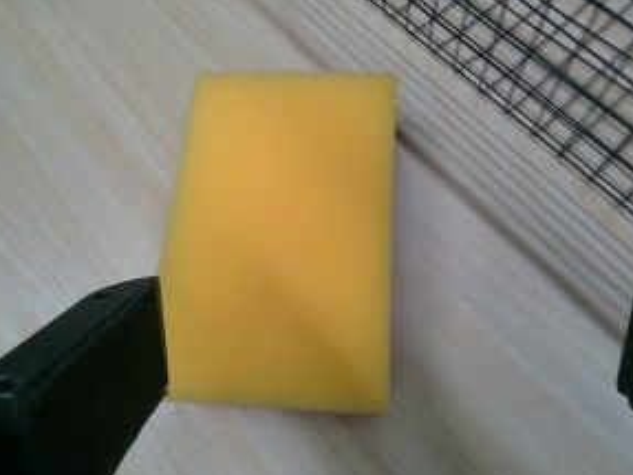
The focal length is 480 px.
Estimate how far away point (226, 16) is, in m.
0.210
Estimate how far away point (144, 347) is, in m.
0.077
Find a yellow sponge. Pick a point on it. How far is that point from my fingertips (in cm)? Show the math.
Where the fingertips would meet: at (381, 286), depth ≈ 11.2 cm
Yellow sponge: at (274, 270), depth ≈ 14.1 cm
Ahead = object depth - fingertip depth = 14.1 - 11.2 = 2.9 cm
Right of the fingertips ≈ -2.9 cm
Down from the fingertips ≈ -0.3 cm
Total distance = √(ahead² + right² + down²) = √(2.9² + (-2.9)² + (-0.3)²) = 4.1 cm
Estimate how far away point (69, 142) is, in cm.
19.8
